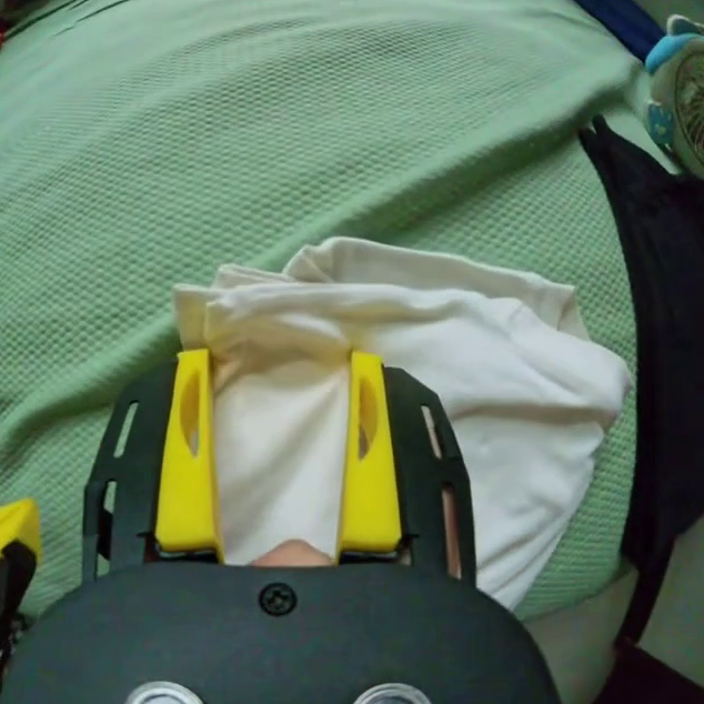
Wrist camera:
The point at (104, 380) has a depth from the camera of 15.7 centimetres.
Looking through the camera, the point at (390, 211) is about 19.4 centimetres away.
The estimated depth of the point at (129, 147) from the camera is 18.4 centimetres.
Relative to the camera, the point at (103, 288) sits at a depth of 16.4 centimetres.
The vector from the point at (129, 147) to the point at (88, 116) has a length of 10.0 centimetres.
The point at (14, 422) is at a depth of 14.3 centimetres.
